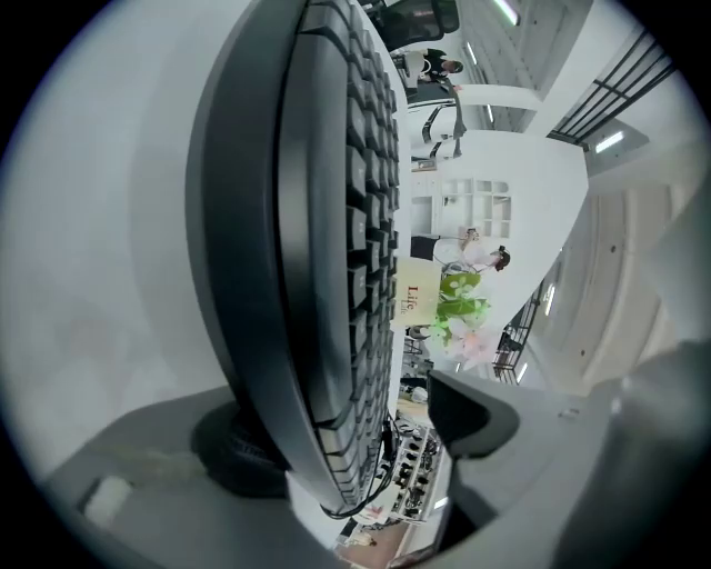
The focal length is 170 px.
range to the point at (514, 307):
228.7 cm.
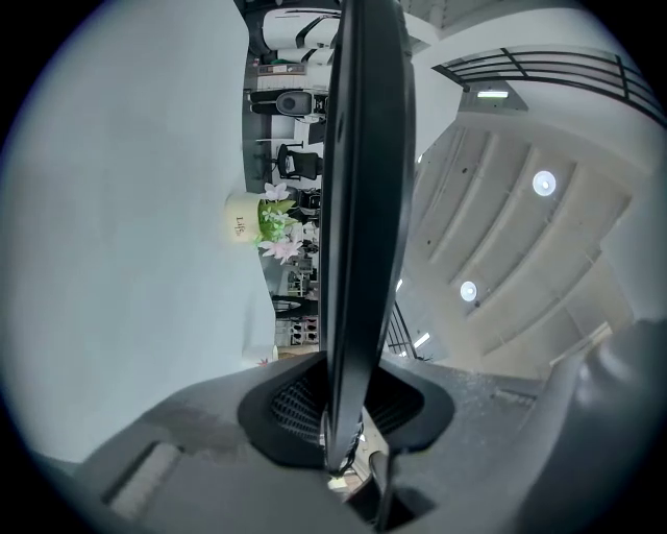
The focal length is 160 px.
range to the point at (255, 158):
182.3 cm.
